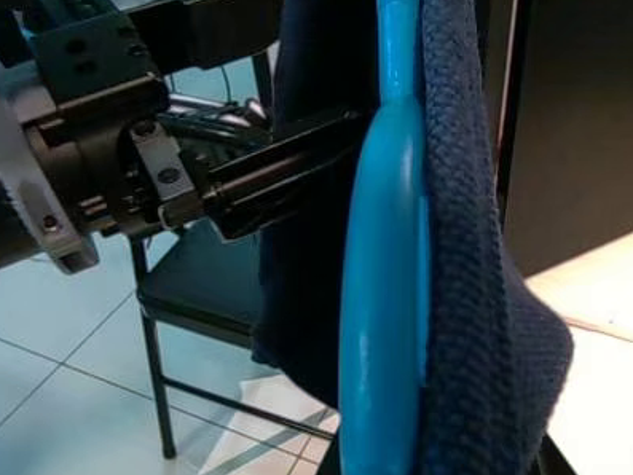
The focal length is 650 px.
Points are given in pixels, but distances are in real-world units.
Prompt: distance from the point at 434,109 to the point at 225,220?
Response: 11 cm.

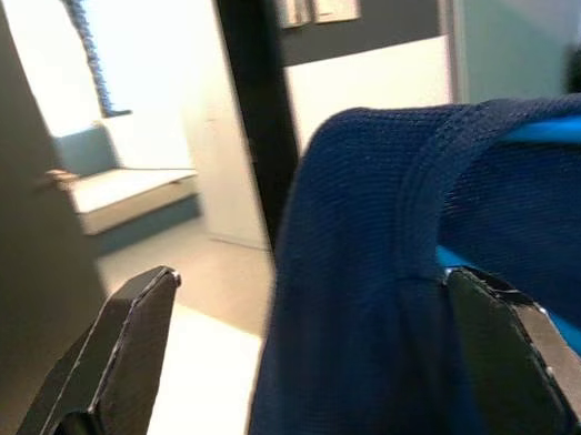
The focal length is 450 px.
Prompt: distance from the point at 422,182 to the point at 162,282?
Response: 7 cm.

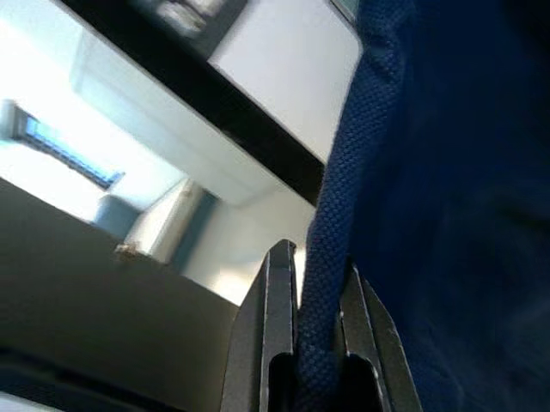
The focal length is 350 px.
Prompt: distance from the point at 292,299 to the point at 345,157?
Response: 3 cm.

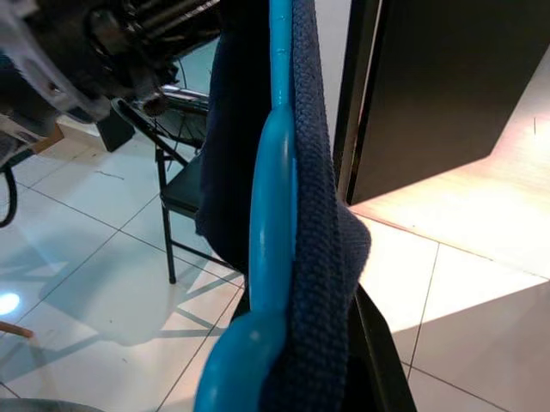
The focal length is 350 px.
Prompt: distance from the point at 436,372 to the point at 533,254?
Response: 55 cm.

